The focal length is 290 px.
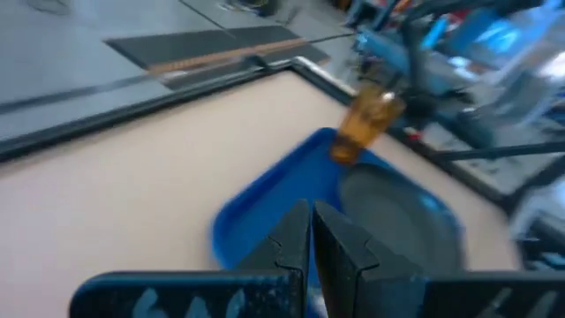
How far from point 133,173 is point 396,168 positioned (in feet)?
1.885

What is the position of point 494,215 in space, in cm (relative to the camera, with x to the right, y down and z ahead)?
(54.7, 13.9, 73.8)

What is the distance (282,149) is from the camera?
56.1cm

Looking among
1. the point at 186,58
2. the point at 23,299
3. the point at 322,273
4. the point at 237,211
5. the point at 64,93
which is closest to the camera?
the point at 322,273

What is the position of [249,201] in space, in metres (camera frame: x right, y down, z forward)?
(-0.052, 0.058, 0.416)

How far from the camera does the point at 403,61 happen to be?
1099 millimetres

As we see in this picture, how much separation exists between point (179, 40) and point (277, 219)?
262.5 cm

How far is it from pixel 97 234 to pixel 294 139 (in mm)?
395

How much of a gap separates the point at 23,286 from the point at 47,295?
0.069 feet

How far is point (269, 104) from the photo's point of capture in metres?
0.674

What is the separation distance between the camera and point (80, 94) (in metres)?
1.670

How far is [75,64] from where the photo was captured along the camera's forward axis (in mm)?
1843

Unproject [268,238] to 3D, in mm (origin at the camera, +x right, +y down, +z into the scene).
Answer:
(-4, 19, 71)

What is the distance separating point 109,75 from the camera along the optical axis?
188.6 centimetres

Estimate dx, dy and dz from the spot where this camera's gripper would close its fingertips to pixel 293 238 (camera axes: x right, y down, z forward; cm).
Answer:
(-0.8, 0.0, -3.9)

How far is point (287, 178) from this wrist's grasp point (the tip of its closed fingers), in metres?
0.394

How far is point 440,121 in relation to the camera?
108.9 centimetres

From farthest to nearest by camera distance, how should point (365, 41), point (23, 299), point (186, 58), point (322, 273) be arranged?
point (186, 58)
point (365, 41)
point (23, 299)
point (322, 273)

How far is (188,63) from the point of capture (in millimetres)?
2321

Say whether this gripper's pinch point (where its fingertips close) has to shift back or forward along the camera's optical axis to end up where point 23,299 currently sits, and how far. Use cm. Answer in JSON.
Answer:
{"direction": "forward", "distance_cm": 13.5}

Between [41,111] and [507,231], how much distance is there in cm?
204.5

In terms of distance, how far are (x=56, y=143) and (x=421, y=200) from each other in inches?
24.43

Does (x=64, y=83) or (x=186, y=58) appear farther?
(x=186, y=58)

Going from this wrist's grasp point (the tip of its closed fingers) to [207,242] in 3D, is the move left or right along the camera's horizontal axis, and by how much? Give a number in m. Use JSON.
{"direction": "left", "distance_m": 0.107}

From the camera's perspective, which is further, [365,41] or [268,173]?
[365,41]

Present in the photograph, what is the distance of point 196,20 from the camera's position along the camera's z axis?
10.113ft

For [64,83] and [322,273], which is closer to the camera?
[322,273]
